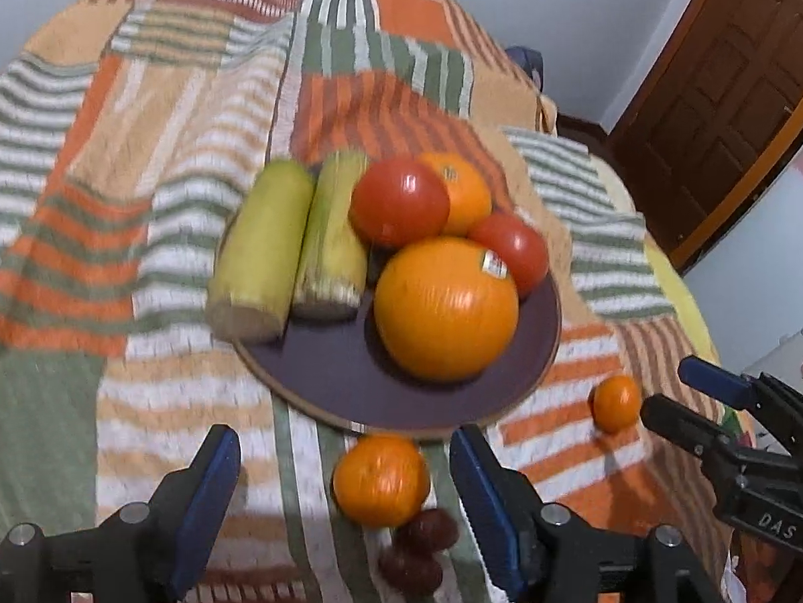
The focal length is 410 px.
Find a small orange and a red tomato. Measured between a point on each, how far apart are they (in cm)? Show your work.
Small orange: at (381, 482), depth: about 14.1 cm
Red tomato: at (399, 204), depth: about 17.8 cm
Offset across the image: about 11.2 cm
Depth offset = 17.8 - 14.1 = 3.7 cm
Straight-line distance = sqrt(offset across the image^2 + depth offset^2) = sqrt(11.2^2 + 3.7^2) = 11.8 cm
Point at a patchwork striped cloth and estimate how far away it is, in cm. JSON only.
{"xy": [23, 358], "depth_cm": 15.7}
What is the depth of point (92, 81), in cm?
26.8
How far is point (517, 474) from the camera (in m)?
0.09
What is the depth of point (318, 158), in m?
0.27
